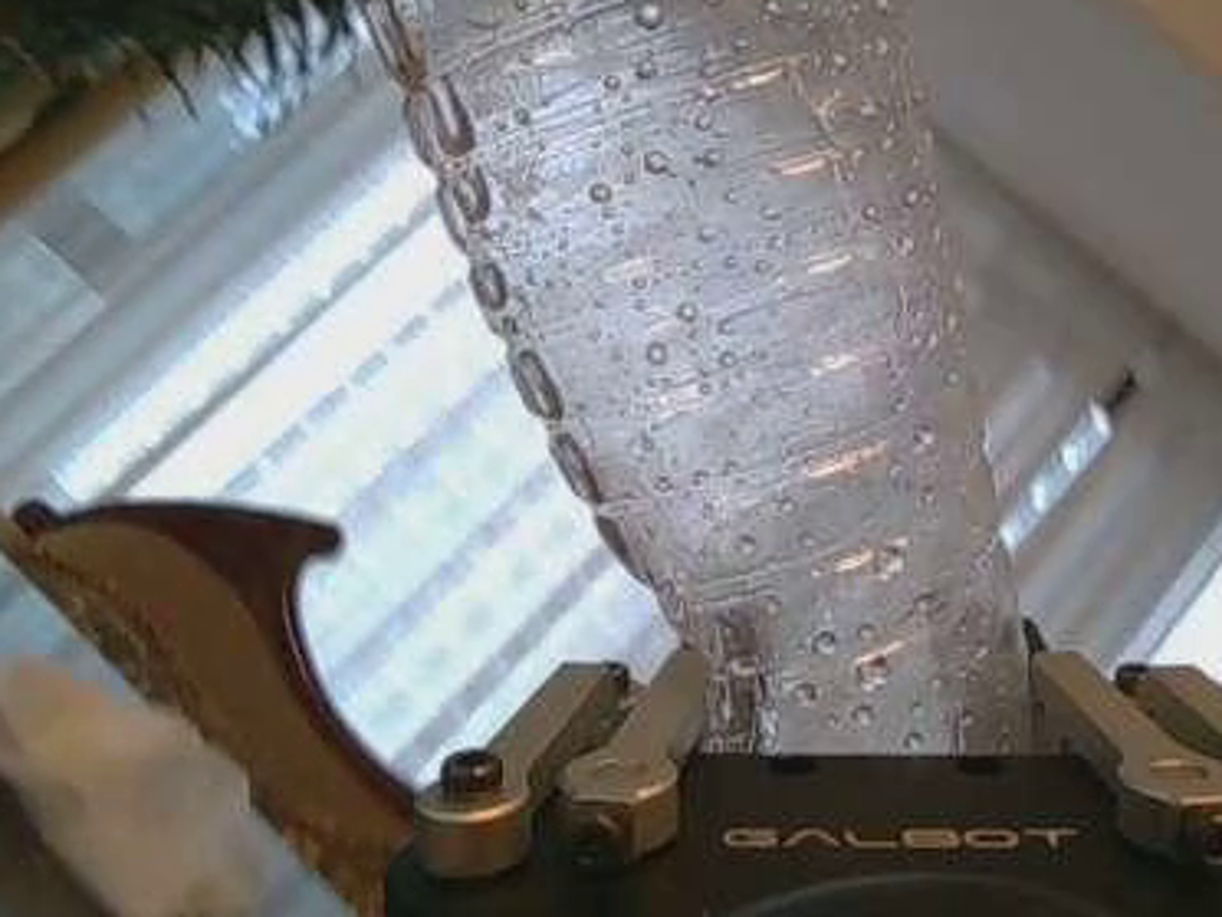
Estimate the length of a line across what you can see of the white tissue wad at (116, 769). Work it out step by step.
Actual span: about 6.3 cm
Edges: (44, 836), (175, 716)
Span in pixels = sqrt((175 - 44)^2 + (836 - 716)^2) = 178 px
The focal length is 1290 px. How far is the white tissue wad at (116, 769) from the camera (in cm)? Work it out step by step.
Depth = focal length * actual span / span in pixels = 1290 * 6.3 / 178 = 45.7 cm
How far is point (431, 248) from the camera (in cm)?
266.3
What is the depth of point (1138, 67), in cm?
206.0
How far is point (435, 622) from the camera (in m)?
2.441
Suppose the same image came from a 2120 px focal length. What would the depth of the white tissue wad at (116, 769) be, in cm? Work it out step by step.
Depth = focal length * actual span / span in pixels = 2120 * 6.3 / 178 = 75.0 cm
